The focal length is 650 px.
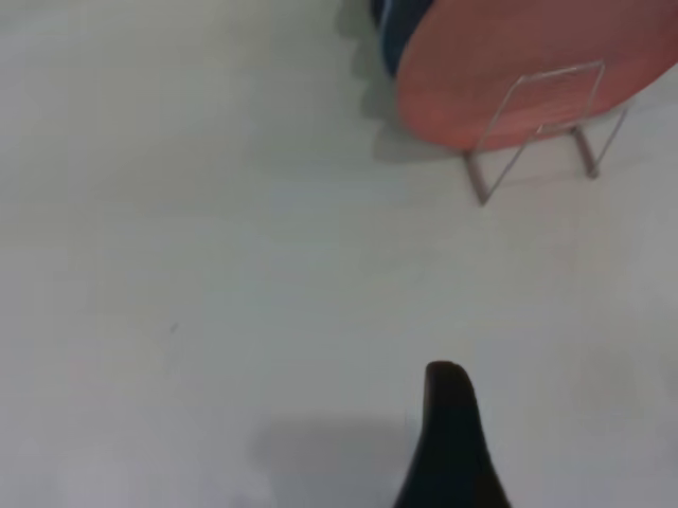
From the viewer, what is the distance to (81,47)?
1.769 feet

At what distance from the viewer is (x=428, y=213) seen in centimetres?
48.8

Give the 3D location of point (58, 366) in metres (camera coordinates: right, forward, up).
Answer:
(-0.206, 0.469, -0.075)

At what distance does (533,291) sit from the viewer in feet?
1.537

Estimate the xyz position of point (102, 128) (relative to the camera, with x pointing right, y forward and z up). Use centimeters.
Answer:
(-19.3, 51.9, 10.6)

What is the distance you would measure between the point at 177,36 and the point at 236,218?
168 mm

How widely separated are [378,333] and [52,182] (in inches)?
11.00

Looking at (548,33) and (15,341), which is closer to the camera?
(548,33)

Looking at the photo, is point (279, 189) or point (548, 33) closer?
point (548, 33)

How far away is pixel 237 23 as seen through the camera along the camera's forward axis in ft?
1.766

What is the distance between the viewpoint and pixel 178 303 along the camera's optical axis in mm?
478

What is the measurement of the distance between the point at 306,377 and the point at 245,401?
0.046 meters

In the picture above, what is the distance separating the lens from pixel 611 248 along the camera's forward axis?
1.556ft

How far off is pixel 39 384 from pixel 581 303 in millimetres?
390

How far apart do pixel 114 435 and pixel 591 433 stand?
1.069 feet

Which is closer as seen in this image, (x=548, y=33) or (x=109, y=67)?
(x=548, y=33)

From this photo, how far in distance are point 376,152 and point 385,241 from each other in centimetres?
7.3

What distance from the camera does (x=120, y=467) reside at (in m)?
0.448

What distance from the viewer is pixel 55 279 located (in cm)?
48.7

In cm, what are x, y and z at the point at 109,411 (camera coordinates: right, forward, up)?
(-16.6, 45.9, -10.5)

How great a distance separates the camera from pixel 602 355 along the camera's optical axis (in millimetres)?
455
